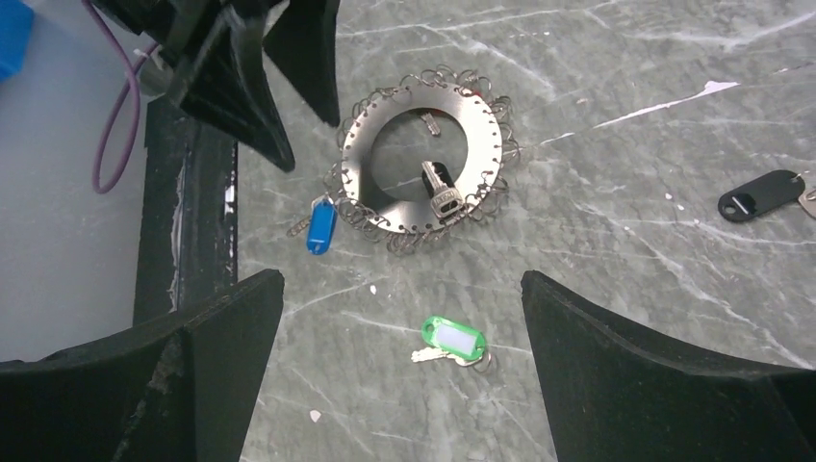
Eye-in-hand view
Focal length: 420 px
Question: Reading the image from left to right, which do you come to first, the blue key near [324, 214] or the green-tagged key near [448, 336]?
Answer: the blue key

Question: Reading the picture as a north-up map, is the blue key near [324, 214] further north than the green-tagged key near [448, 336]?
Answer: yes

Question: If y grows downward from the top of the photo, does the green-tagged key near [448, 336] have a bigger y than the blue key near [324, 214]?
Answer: yes

